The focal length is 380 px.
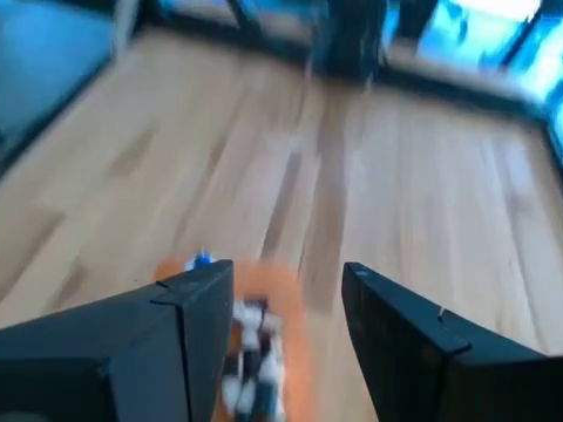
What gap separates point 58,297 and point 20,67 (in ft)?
1.33

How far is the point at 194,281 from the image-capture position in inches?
3.41

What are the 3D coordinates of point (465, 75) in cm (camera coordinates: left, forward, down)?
(-32.6, 69.7, -24.2)

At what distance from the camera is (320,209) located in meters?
0.48

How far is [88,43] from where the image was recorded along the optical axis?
2.007ft

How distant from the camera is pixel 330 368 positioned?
1.173 ft

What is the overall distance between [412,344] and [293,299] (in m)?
0.33

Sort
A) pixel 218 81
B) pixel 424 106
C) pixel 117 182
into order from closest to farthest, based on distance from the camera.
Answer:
pixel 117 182 < pixel 218 81 < pixel 424 106

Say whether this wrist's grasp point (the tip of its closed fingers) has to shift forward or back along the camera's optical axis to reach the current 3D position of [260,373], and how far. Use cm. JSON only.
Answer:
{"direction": "forward", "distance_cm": 21.7}

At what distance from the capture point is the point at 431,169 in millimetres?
556

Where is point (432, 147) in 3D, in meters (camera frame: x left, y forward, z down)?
(-0.226, 0.589, -0.097)

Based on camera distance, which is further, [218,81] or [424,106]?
[424,106]

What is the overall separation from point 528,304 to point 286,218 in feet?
0.94

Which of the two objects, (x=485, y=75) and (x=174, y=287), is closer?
(x=174, y=287)

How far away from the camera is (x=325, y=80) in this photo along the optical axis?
2.141 ft

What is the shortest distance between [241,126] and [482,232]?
35.1 centimetres

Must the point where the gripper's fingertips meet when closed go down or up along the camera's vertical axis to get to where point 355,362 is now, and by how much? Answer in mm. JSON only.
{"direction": "down", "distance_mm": 126}

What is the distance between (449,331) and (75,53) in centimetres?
69.4

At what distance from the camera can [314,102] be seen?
0.61m

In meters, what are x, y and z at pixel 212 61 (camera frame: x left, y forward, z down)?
(0.117, 0.634, -0.253)

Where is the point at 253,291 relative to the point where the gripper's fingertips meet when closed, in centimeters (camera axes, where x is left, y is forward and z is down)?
(3.2, 27.9, 6.4)

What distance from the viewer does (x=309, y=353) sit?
0.36 m

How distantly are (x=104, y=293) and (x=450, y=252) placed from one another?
15.44 inches

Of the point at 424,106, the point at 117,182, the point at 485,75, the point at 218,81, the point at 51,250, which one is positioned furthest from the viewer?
the point at 485,75

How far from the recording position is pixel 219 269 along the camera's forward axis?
10.0 cm

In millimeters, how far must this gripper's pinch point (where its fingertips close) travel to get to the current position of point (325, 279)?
314

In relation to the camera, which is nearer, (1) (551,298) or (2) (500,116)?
(1) (551,298)
